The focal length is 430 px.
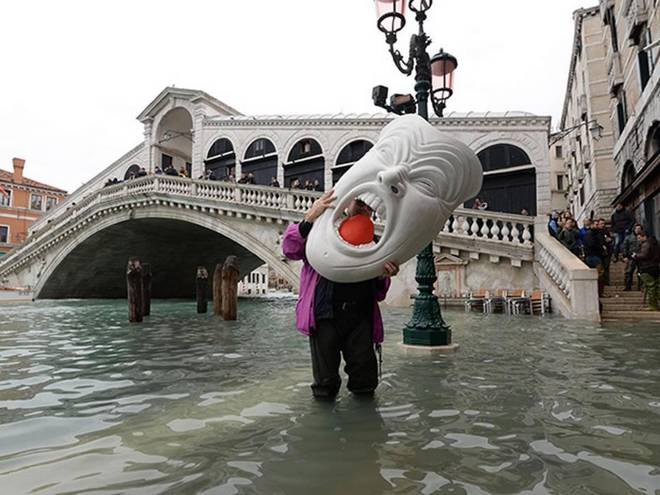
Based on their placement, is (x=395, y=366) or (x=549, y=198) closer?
(x=395, y=366)

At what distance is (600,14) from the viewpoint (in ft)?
70.8

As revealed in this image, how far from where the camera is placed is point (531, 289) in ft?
32.9

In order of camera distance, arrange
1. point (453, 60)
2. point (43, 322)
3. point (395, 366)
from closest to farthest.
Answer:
point (395, 366), point (453, 60), point (43, 322)

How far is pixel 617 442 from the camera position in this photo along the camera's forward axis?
2262 millimetres

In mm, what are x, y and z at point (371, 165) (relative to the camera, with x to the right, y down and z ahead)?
(257, -515, 2717)

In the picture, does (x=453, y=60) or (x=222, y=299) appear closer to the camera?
(x=453, y=60)

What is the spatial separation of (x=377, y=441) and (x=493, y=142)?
52.4ft

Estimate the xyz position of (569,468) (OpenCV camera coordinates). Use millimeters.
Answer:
(1073, 991, 1955)

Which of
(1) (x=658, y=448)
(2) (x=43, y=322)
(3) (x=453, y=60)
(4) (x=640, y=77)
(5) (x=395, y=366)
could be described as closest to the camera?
(1) (x=658, y=448)

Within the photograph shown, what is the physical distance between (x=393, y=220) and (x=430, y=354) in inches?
103

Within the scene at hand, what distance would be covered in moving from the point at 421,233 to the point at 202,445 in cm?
171

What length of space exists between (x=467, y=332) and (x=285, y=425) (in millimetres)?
4718

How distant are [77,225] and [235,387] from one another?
19600mm

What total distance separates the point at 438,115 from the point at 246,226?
9782 millimetres

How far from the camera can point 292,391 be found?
3.33 m

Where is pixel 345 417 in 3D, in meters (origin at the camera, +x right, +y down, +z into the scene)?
(0.10, 1.05, 2.65)

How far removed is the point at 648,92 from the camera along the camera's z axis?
13842 mm

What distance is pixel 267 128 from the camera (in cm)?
2077

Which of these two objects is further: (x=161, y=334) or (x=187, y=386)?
(x=161, y=334)

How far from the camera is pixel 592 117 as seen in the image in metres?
22.5

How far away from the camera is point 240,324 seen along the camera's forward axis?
8964mm

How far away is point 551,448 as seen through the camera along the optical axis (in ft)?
7.19
